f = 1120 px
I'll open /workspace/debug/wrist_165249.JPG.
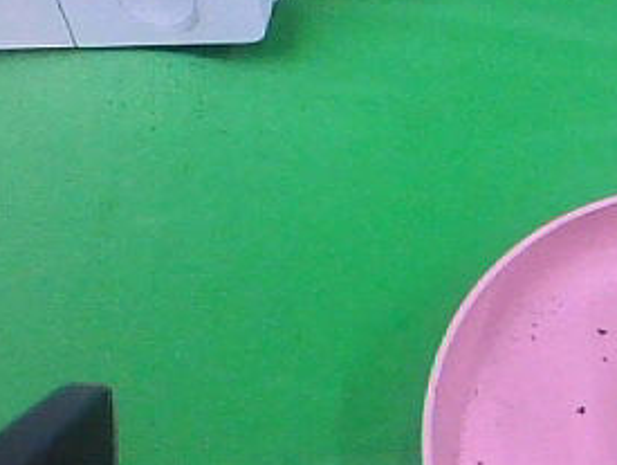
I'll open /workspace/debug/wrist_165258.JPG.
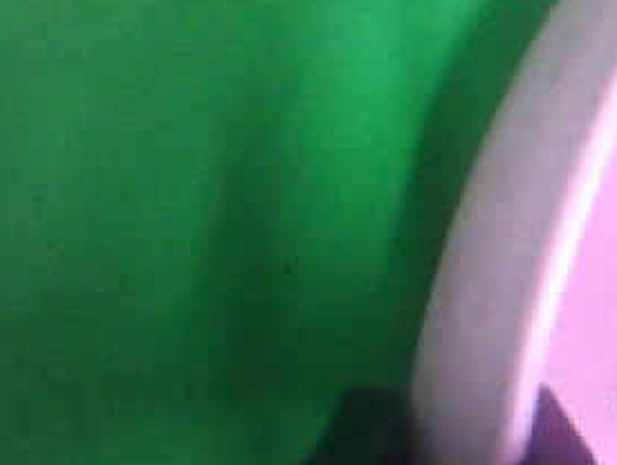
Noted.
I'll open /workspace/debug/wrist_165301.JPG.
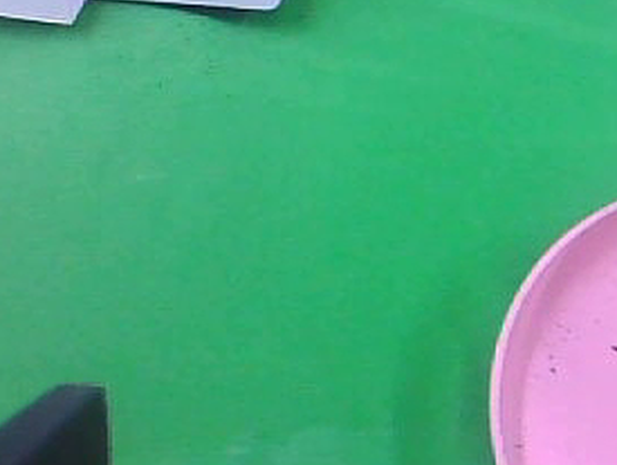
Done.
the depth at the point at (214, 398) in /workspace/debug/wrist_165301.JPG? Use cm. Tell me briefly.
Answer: 42.8 centimetres.
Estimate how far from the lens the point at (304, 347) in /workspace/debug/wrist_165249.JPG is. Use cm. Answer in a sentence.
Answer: I'd say 44.1 centimetres.
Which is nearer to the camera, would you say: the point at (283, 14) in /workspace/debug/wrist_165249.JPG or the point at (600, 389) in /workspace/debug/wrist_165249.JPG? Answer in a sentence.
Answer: Pretty sure it's the point at (600, 389) in /workspace/debug/wrist_165249.JPG.
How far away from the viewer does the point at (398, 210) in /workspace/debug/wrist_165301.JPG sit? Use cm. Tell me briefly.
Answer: Approximately 47.2 centimetres.
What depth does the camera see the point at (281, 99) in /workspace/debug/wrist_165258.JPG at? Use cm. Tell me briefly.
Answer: Approximately 12.3 centimetres.
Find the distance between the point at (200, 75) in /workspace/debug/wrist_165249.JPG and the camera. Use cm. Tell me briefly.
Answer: 54.4 centimetres, roughly.
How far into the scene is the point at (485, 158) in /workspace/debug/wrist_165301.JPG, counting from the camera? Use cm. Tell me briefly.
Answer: 48.6 centimetres, roughly.
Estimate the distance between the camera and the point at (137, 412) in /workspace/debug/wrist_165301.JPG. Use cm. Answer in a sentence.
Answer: It's about 42.7 centimetres away.
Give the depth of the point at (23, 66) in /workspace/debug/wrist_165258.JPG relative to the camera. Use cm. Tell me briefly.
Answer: Around 11.1 centimetres.
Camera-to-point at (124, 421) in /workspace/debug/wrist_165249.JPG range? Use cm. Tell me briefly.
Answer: 43.4 centimetres from the camera.
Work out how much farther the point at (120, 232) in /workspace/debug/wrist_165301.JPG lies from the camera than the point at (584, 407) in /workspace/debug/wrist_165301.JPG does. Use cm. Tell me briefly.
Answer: Roughly 6.8 centimetres.
